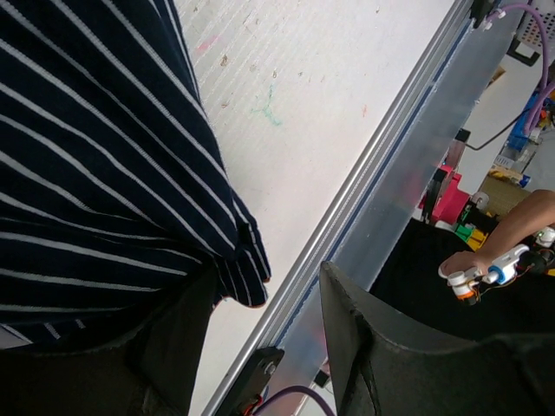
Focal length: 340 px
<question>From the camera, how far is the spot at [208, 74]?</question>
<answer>The estimated depth of the spot at [208, 74] from the camera is 11.3 cm.</answer>
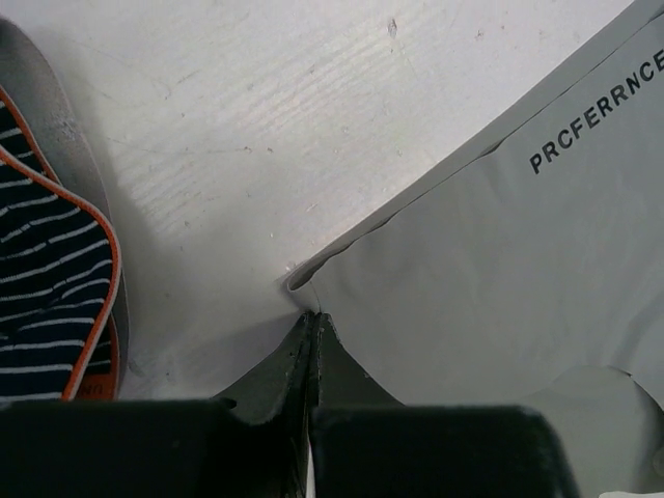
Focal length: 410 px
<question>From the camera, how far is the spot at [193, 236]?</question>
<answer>The estimated depth of the spot at [193, 236] from the camera is 13.4 cm.</answer>
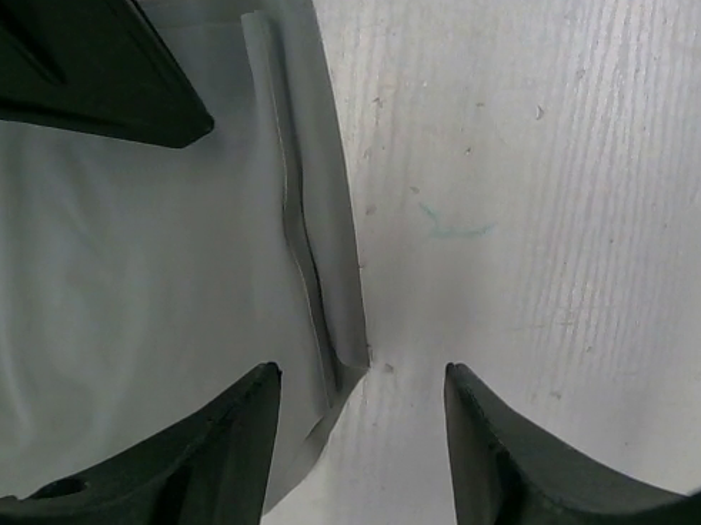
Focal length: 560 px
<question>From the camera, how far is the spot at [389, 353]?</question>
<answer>The estimated depth of the spot at [389, 353] from the camera is 18.7 cm.</answer>
